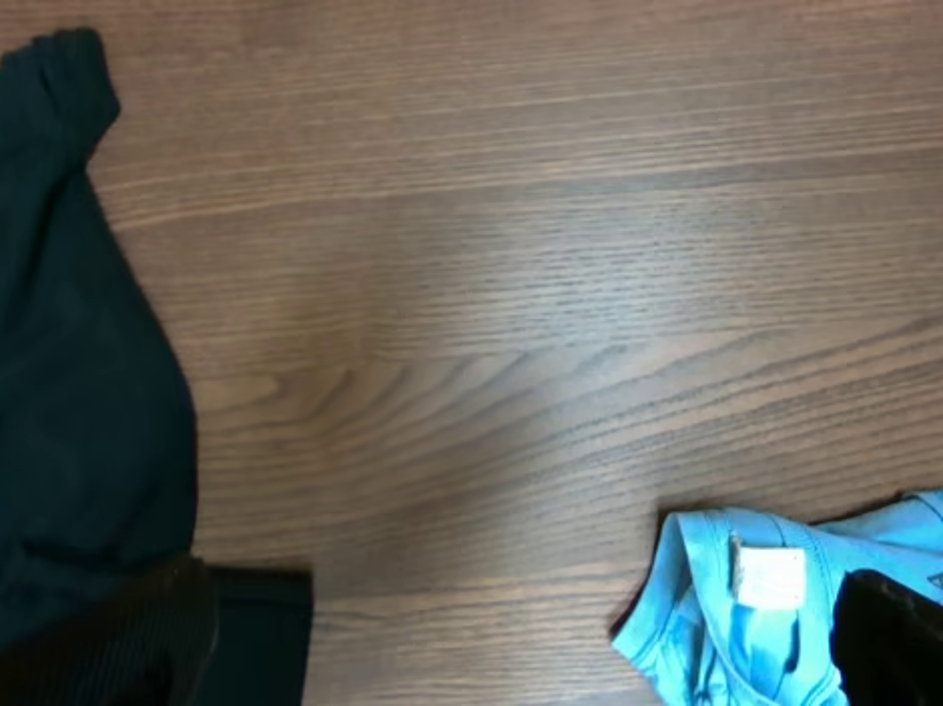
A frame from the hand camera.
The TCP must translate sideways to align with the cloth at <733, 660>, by 103 mm to the right.
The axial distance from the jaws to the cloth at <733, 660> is 155 mm.
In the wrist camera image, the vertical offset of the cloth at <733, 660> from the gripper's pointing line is 204 mm down.
